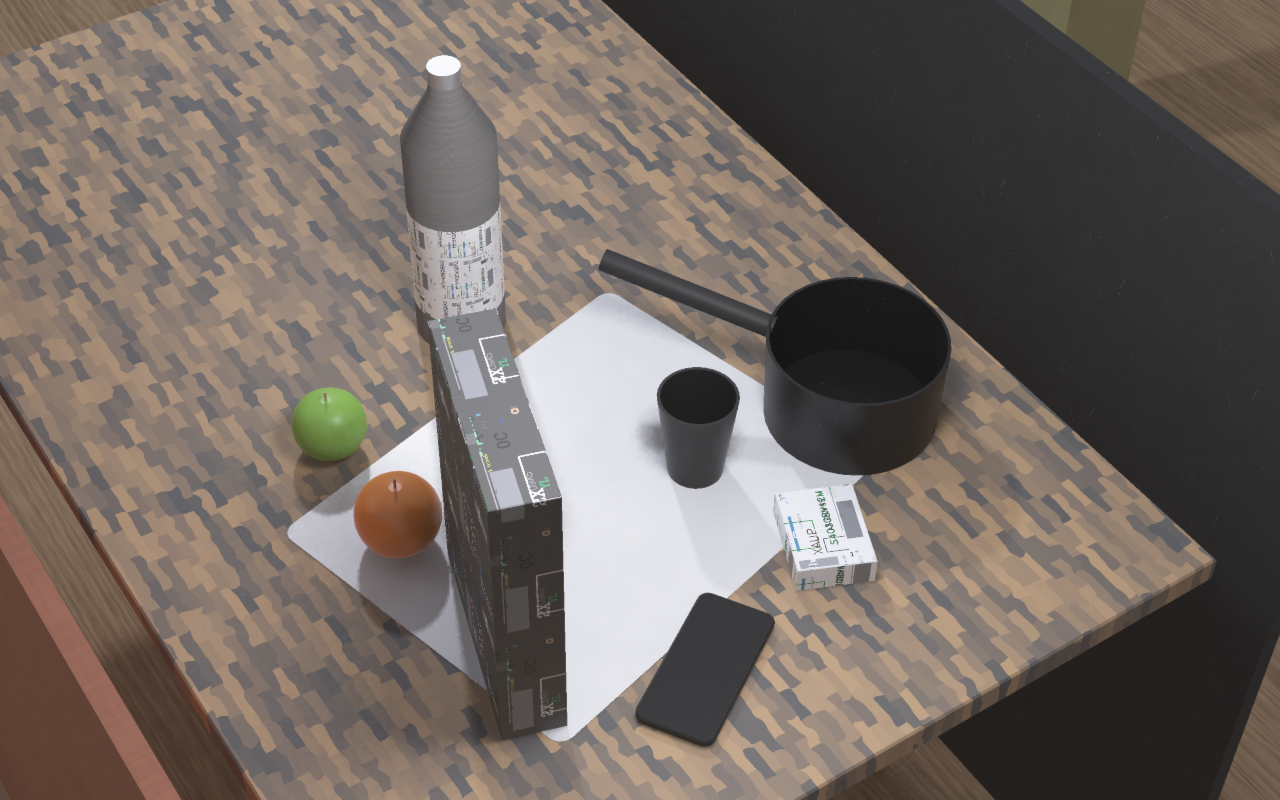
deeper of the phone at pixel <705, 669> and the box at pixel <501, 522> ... the phone
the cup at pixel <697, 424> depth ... 1.8 metres
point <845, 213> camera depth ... 2.4 metres
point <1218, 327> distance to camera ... 1.9 metres
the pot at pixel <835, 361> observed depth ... 2.0 metres
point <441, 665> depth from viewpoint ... 1.8 metres
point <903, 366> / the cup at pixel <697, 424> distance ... 0.3 metres
